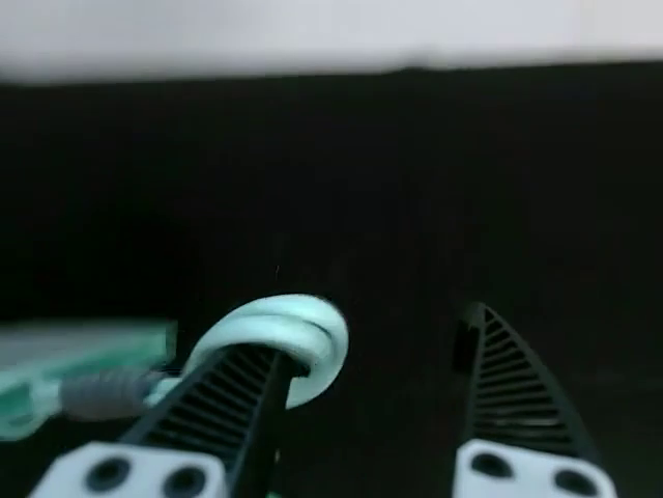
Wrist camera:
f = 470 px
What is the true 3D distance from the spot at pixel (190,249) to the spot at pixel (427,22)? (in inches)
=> About 12.5 inches
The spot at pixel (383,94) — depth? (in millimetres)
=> About 457 millimetres
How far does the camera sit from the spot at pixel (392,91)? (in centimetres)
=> About 45.9 centimetres
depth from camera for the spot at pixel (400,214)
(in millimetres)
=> About 409 millimetres
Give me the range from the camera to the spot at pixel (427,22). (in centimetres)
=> About 46.4 centimetres
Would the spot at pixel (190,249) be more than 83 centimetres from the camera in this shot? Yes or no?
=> No
